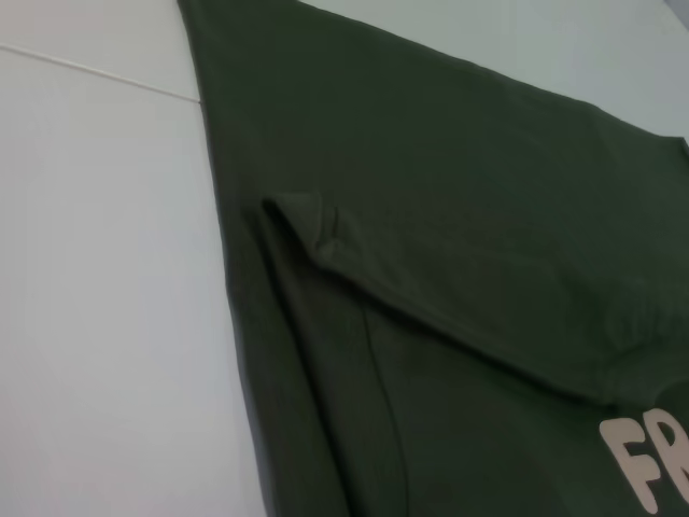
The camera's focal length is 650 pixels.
| pixel 503,256 behind pixel 420,382 (depth) | 0.089 m |
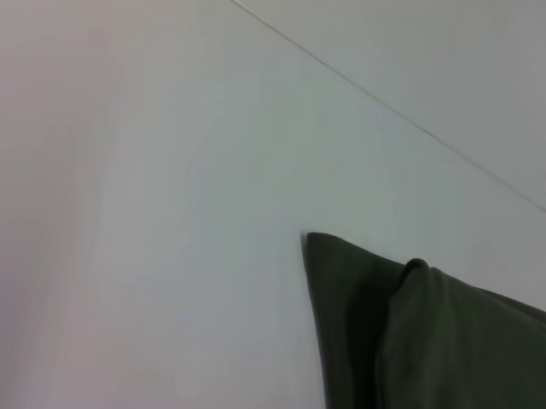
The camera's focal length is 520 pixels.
| pixel 366,181 behind pixel 336,253 (depth) | 0.051 m |
